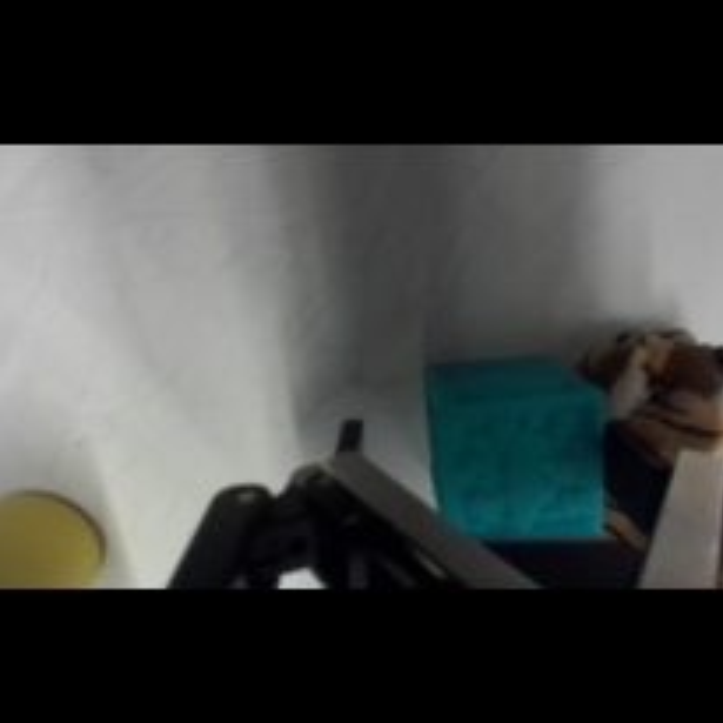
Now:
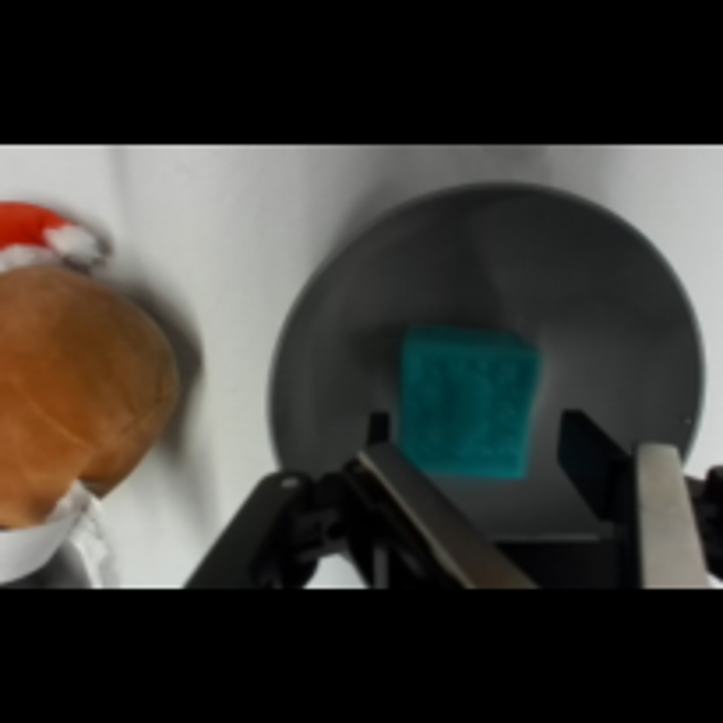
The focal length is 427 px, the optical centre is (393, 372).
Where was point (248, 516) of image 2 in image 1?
on the gripper
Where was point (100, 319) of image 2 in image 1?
out of view
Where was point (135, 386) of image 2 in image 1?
out of view
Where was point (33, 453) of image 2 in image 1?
out of view
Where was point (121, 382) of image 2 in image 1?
out of view
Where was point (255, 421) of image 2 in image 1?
out of view
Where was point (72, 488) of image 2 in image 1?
out of view
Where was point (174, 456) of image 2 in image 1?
out of view
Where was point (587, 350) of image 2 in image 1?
out of view
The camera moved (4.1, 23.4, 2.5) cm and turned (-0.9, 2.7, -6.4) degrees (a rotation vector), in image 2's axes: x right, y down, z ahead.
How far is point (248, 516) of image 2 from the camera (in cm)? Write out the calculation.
Match in image 1: it moves with the camera, so can't triangulate
Depth by eye ≈ 9.1 cm
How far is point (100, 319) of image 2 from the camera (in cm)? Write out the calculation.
Match in image 1: out of view, so can't triangulate
Depth by eye ≈ 16.2 cm
